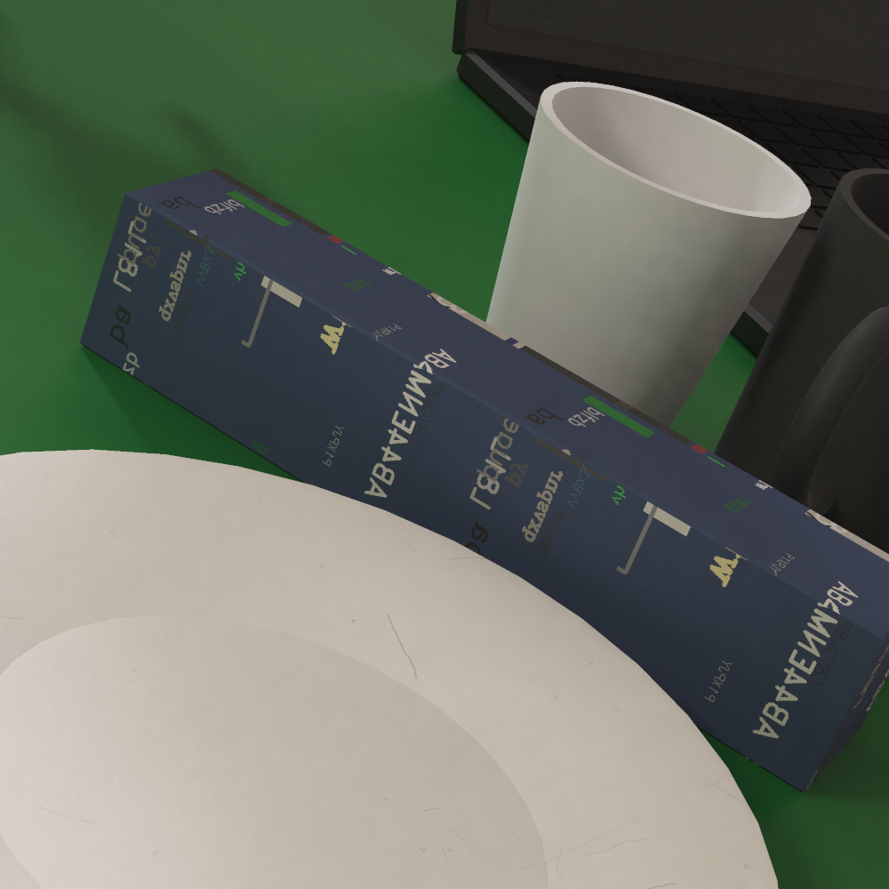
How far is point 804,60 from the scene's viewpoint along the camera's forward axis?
91.0 cm

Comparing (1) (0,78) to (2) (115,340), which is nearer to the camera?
(2) (115,340)

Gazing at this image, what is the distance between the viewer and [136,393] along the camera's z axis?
52.8 centimetres

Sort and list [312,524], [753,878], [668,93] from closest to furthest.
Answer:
[753,878] < [312,524] < [668,93]

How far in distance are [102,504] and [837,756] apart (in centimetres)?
17.3

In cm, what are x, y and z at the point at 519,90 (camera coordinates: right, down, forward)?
(2.7, -12.7, 79.4)

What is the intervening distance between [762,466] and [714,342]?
0.119 feet

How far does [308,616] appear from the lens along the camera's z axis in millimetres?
458

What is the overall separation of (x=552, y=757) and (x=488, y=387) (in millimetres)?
94

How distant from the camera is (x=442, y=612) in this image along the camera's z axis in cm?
46.7

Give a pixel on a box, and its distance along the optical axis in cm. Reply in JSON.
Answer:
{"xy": [501, 462], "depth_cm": 49.0}

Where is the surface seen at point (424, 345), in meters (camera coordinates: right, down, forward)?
(-0.005, -0.023, 0.503)

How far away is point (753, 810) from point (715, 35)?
0.484 metres

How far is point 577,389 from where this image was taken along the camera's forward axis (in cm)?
51.0

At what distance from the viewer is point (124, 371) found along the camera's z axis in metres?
0.535

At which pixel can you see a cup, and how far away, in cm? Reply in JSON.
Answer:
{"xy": [637, 243], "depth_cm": 53.1}

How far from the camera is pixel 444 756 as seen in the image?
435mm

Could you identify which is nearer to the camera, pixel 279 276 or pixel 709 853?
pixel 709 853

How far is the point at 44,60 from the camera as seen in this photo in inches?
27.31
